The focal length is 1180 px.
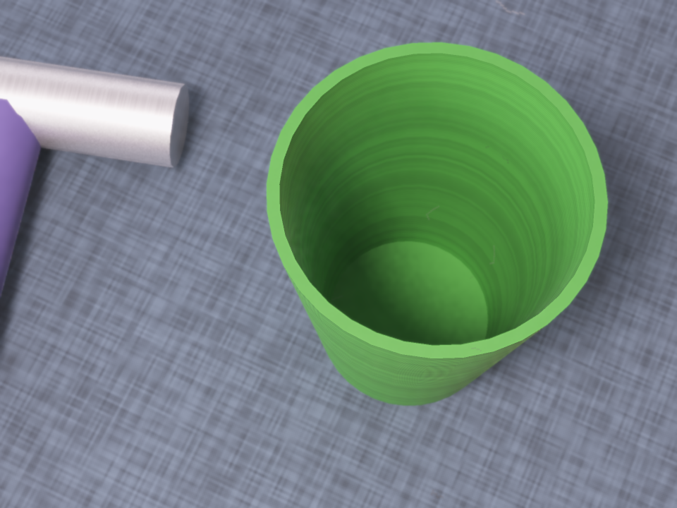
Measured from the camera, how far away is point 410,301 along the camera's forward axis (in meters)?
0.368

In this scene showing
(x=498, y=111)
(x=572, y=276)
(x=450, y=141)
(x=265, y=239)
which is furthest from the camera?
(x=265, y=239)

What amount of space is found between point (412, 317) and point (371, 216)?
0.118 feet

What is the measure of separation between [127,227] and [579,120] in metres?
0.162

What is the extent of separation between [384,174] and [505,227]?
0.038 m

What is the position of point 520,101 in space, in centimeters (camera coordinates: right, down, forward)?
(4.5, -3.8, 28.9)

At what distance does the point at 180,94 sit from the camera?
370 mm

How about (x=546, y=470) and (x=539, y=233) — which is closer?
(x=539, y=233)

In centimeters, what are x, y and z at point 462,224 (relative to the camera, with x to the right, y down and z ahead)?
(3.7, -0.9, 35.4)

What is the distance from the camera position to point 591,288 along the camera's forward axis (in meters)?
0.374

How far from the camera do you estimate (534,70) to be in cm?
40.0

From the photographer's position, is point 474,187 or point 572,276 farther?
point 474,187

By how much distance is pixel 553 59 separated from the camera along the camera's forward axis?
0.402m

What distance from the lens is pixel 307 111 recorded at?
0.279 m

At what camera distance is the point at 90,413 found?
14.14 inches

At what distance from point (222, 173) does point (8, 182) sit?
0.223ft

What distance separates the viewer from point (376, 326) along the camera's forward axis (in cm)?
36.5

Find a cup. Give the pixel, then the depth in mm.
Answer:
(433, 214), 357 mm
